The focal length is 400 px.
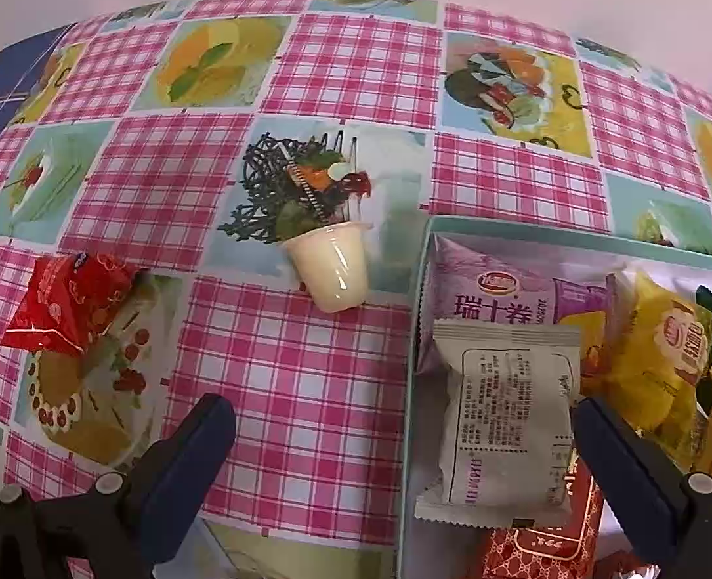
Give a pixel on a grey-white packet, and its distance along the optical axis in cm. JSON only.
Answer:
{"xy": [506, 415], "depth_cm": 14.0}

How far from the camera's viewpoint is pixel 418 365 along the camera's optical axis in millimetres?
168

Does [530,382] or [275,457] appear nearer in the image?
[530,382]

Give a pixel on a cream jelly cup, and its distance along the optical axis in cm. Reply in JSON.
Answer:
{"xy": [330, 264], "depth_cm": 18.2}

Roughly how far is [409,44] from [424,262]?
20.3 cm

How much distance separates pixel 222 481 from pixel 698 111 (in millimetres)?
499

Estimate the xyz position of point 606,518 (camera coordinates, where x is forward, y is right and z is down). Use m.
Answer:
(0.153, 0.125, 0.121)

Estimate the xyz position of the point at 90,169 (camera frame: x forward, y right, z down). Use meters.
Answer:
(0.245, -0.201, -0.087)

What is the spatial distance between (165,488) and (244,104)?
0.838 feet

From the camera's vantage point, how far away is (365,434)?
0.595 feet

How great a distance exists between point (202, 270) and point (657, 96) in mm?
404

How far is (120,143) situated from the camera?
0.826 ft

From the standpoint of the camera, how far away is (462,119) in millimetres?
249

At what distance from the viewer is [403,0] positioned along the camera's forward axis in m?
0.296

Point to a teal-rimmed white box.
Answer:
(414, 291)

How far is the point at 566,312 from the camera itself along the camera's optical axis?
0.529 feet

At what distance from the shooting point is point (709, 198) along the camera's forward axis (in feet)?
0.763

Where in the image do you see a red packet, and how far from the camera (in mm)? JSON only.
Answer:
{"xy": [73, 301], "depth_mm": 159}

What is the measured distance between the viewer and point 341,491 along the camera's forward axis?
6.74 inches

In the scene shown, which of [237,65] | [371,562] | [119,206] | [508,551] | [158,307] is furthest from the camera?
[237,65]

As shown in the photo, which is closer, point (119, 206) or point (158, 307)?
point (158, 307)
